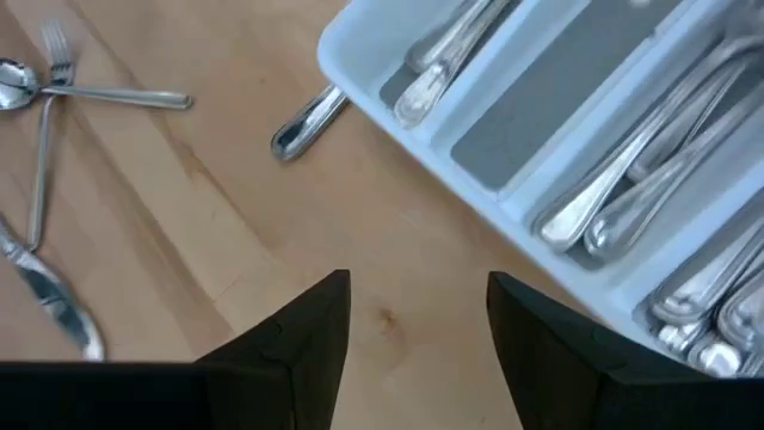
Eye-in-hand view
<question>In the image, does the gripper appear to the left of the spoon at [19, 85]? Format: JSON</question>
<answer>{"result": false}</answer>
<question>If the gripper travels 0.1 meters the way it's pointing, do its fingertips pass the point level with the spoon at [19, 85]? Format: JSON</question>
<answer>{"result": false}</answer>
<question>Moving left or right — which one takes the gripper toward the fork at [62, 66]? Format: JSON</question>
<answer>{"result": "left"}</answer>
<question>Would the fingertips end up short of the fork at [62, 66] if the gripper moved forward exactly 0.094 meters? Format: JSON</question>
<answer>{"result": true}</answer>
